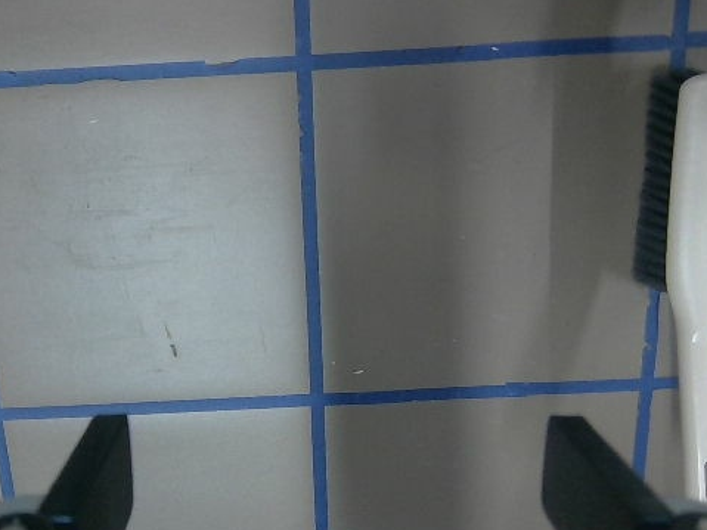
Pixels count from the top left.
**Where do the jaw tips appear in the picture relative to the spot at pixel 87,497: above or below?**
In the picture, the jaw tips are above the spot at pixel 87,497.

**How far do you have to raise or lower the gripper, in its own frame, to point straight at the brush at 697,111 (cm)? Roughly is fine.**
The gripper should go 8 cm up.

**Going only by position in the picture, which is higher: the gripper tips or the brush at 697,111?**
The brush at 697,111 is higher in the picture.

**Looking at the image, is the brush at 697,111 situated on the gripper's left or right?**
Right, judging by the image.

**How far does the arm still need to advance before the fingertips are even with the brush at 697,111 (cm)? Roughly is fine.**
26 cm from the fingertips.

